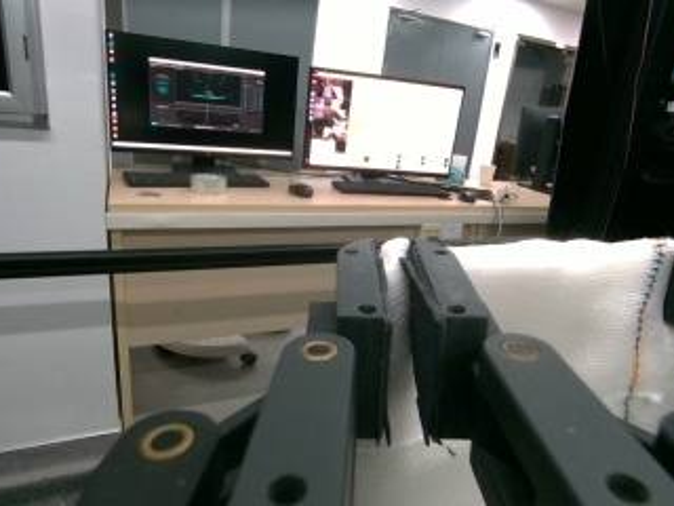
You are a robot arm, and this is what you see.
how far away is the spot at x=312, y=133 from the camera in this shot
In this image, the depth of the spot at x=312, y=133 is roughly 1.66 m.

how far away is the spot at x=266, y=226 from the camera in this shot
In this image, the depth of the spot at x=266, y=226 is roughly 1.29 m.

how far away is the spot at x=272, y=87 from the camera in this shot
In this image, the depth of the spot at x=272, y=87 is roughly 1.60 m.

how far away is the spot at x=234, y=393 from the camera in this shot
In this image, the depth of the spot at x=234, y=393 is roughly 1.65 m.

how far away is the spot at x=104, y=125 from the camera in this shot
In this image, the depth of the spot at x=104, y=125 is roughly 1.18 m.

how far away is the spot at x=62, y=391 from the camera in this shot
In this image, the depth of the spot at x=62, y=391 is roughly 1.22 m.

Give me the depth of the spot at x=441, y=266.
Looking through the camera, the spot at x=441, y=266 is about 0.09 m away.

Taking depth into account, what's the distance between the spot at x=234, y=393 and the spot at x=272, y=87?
The segment joining the spot at x=234, y=393 and the spot at x=272, y=87 has a length of 1.09 m.

